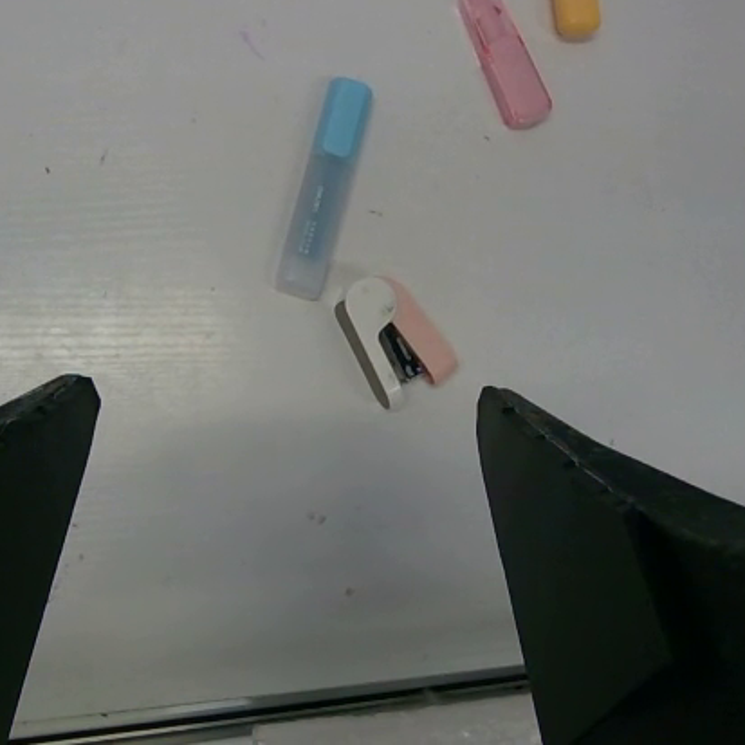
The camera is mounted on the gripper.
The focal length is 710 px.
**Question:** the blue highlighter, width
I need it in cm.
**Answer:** 2.4 cm

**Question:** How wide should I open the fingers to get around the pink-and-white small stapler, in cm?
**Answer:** 4.0 cm

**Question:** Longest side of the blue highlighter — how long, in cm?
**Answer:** 11.4 cm

